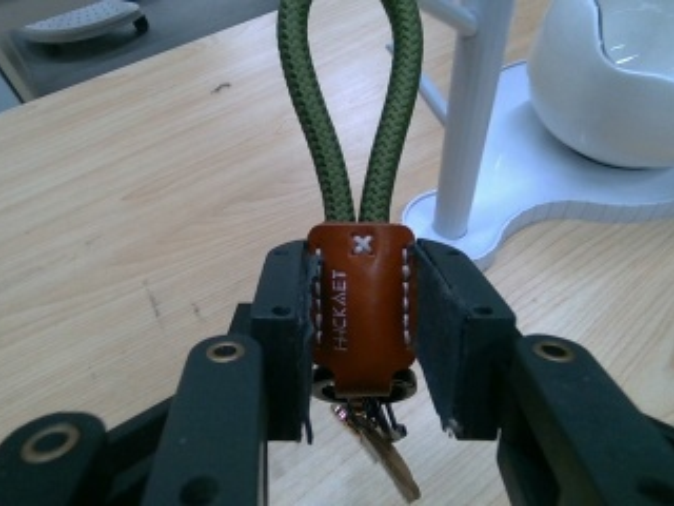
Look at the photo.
Q: Estimate the camera's range to the spot at (x=83, y=171). Answer in cm.
A: 34 cm or so.
Q: Depth estimate for the spot at (x=348, y=315), please. Answer in cm.
A: 10 cm from the camera.
Q: depth from camera for the spot at (x=230, y=98)
Answer in cm.
A: Somewhere near 39 cm.
Q: Kindly provide the distance between the spot at (x=348, y=315) and the spot at (x=1, y=302). Answer in cm.
A: 27 cm
Q: Find the depth of the spot at (x=60, y=47). Answer in cm.
A: About 160 cm from the camera.
Q: Please compute the straight-line distance between the spot at (x=230, y=98) and the spot at (x=83, y=171). Answer in cm.
A: 13 cm
Q: what depth is the spot at (x=544, y=127) at
Answer in cm.
A: The depth is 32 cm.
